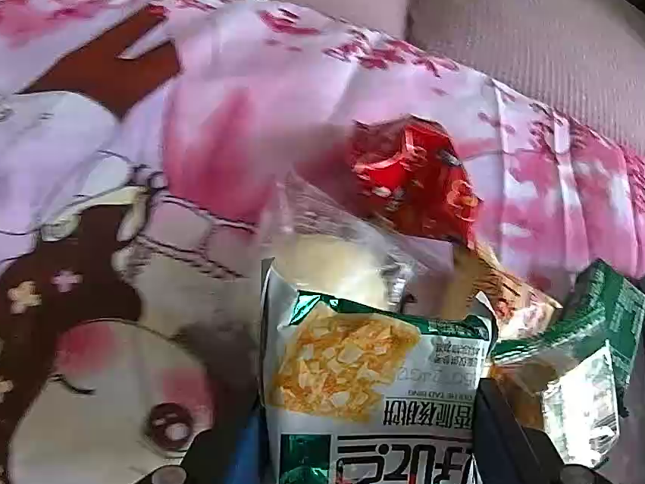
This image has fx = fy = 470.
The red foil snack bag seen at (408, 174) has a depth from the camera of 8.2 inches.
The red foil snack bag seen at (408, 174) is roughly 2.2 inches across.
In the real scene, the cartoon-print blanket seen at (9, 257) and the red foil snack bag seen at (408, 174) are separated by 7.3 inches, point to point.
